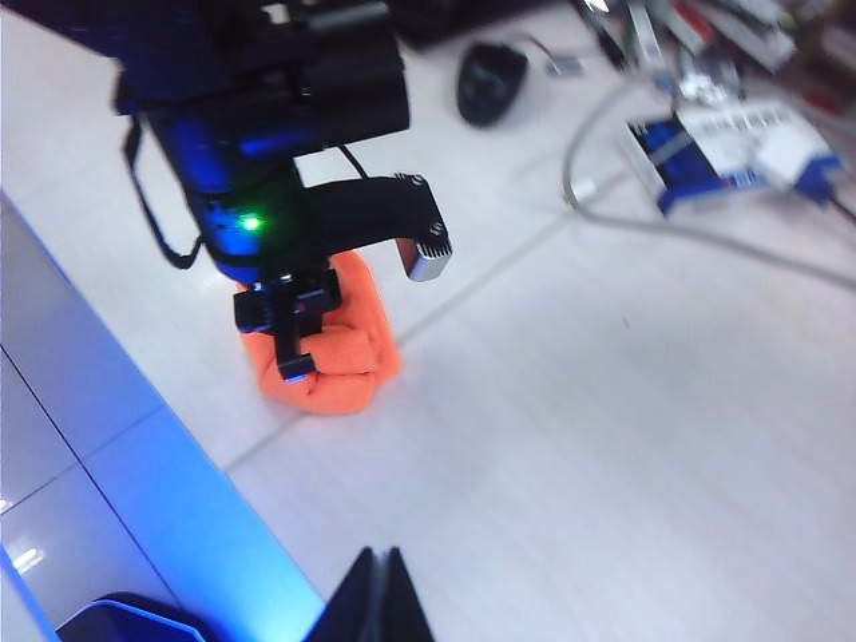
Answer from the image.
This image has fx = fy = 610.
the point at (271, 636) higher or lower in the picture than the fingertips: lower
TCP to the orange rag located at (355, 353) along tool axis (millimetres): 248
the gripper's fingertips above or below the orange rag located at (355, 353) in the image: below
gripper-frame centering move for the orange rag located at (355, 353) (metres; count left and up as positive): (0.05, -0.13)
